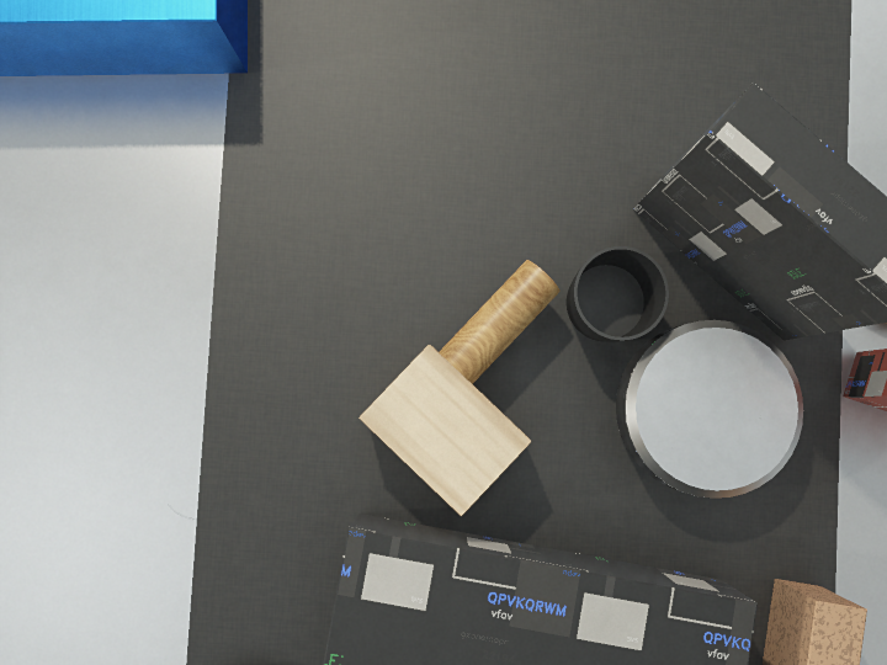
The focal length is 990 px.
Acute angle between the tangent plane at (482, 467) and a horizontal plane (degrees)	0°
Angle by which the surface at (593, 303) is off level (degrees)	0°
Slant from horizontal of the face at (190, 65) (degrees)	90°
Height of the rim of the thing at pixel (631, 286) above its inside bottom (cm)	4.1cm
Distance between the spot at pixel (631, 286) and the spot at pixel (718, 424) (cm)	8.3cm
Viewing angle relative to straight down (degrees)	4°
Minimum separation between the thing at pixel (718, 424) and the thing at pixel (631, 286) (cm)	0.7cm
